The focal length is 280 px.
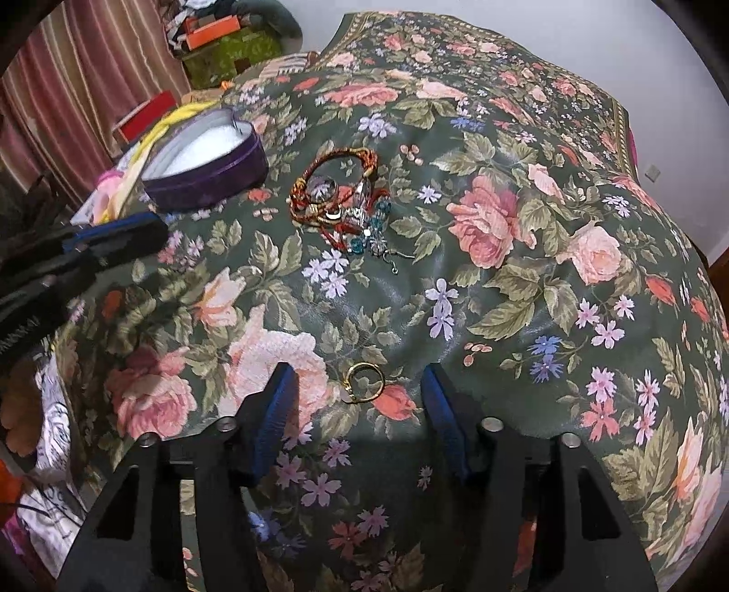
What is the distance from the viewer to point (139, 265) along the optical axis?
0.151 metres

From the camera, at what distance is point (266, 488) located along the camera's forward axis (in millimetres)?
93

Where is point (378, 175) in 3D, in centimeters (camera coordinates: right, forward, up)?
(1.5, 16.7, 8.1)

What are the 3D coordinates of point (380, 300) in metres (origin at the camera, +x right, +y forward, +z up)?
(0.013, 0.138, 0.001)

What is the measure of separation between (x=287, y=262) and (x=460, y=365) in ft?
0.331

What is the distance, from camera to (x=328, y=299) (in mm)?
138

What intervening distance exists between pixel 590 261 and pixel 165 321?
0.761ft

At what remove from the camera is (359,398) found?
123 mm

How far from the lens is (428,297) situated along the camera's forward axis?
0.137m

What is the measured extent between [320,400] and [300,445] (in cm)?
2.3

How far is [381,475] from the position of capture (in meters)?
0.098

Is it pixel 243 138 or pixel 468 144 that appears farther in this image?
pixel 243 138

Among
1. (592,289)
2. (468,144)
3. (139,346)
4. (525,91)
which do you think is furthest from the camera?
(525,91)

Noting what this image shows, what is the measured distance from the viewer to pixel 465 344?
126mm

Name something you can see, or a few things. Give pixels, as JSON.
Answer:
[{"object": "gold ring", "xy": [364, 378]}]

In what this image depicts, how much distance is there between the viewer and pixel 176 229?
0.560ft

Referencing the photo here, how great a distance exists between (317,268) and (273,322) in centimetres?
3.5

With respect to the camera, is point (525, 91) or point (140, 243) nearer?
point (140, 243)
